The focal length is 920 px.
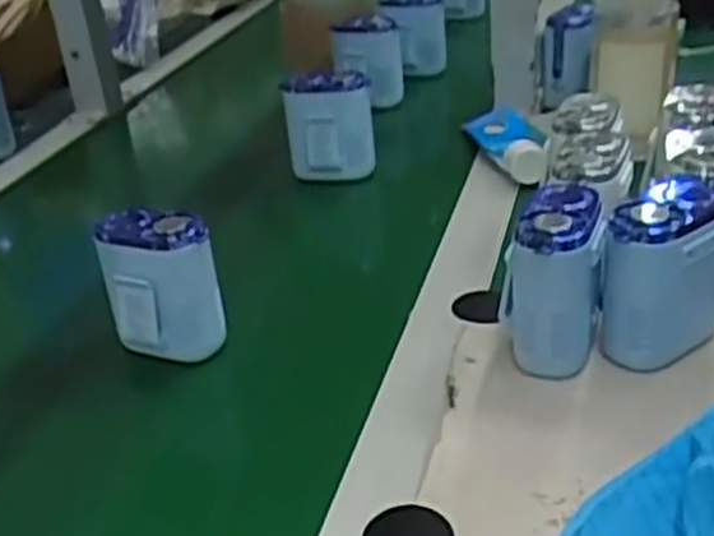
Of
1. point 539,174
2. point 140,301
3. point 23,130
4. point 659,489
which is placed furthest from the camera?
point 23,130

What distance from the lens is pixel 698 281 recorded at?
18.49 inches

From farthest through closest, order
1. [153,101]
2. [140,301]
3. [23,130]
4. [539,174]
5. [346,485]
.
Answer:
[153,101] > [23,130] > [539,174] > [140,301] > [346,485]

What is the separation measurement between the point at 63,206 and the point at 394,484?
72.8 centimetres

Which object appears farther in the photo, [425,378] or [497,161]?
[497,161]

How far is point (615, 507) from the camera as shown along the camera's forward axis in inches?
11.53

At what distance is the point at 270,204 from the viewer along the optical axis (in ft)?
3.490

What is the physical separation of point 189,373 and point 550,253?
0.233 m

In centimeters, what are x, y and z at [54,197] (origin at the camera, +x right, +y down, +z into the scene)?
(-33.7, -7.9, 100.6)

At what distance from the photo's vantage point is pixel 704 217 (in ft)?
1.506

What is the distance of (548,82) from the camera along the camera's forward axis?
0.911m

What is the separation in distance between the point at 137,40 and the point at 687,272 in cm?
90.6

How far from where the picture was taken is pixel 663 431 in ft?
1.521

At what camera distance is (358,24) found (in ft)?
3.012

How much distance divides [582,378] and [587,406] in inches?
0.63

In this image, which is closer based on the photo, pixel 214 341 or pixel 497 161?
pixel 214 341

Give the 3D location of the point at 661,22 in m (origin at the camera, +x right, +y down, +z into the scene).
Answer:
(0.251, -0.203, 0.769)

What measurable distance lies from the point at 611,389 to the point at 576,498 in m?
0.092

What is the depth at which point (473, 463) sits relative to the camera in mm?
423

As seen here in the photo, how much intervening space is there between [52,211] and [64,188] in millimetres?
29

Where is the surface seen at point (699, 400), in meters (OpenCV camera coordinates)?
(0.177, 0.068, 0.483)

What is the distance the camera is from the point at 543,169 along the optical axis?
0.678m
